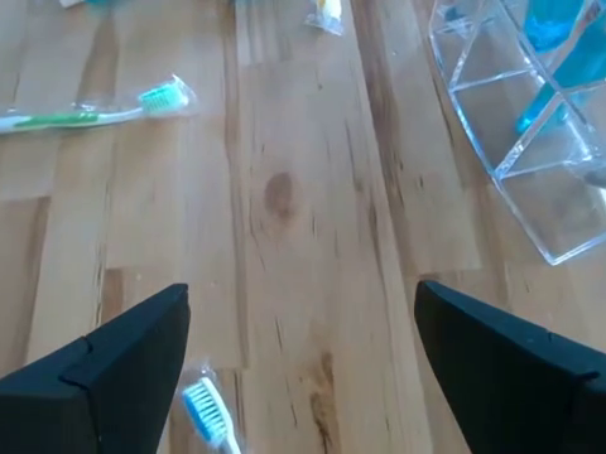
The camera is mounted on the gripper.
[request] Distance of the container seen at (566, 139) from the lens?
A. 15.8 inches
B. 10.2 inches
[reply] B
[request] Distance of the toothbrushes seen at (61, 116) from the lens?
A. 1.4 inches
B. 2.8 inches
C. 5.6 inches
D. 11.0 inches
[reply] D
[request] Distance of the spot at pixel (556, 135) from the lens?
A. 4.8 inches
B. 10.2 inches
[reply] B
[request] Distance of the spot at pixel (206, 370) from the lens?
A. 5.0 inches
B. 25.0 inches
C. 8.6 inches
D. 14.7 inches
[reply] C
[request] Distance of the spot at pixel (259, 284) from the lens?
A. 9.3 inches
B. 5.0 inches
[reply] A
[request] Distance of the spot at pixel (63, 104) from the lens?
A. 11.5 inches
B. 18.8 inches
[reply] A
